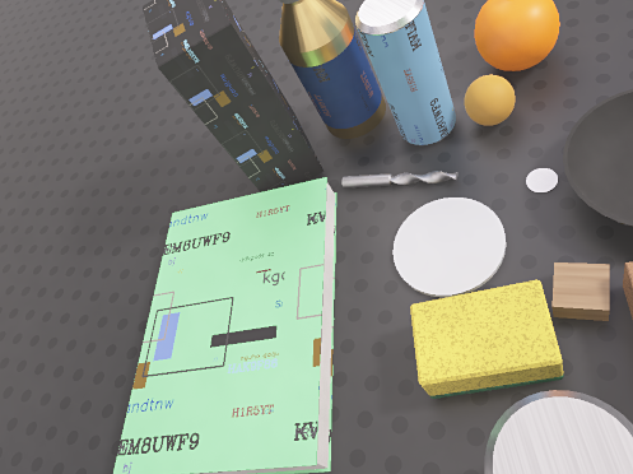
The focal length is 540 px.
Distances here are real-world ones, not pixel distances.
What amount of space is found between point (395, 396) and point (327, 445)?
5.8 cm

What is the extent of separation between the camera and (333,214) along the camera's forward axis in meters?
0.484

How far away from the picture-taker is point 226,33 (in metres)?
0.393

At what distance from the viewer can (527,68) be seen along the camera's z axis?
1.558 ft

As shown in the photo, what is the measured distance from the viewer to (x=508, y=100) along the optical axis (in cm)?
44.0

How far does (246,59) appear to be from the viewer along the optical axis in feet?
1.353

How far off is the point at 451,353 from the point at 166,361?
23.3cm

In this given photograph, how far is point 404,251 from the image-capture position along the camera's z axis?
43.4cm

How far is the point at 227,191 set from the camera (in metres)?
0.562

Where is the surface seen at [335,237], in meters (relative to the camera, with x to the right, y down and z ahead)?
(0.017, 0.000, 0.474)

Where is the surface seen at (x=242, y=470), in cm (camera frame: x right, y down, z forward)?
(-5.1, 16.4, 38.5)

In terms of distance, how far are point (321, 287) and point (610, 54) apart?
32.6 cm

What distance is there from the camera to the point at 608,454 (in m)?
0.208

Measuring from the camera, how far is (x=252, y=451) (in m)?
0.376

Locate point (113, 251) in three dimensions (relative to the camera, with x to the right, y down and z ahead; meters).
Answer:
(-0.212, 0.015, 0.583)
